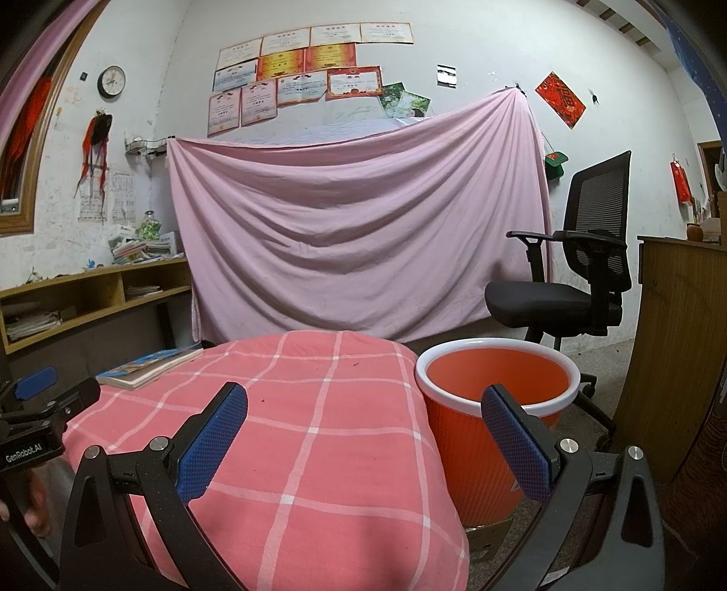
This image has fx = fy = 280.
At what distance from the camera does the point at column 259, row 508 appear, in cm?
15.2 cm
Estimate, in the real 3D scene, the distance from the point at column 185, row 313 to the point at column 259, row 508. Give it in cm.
146.9 cm
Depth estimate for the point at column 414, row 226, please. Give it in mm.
1180 mm
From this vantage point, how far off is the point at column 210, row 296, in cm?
115.9 cm
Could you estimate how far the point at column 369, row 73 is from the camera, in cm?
107.3 cm
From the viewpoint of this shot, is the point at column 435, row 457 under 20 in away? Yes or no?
Yes
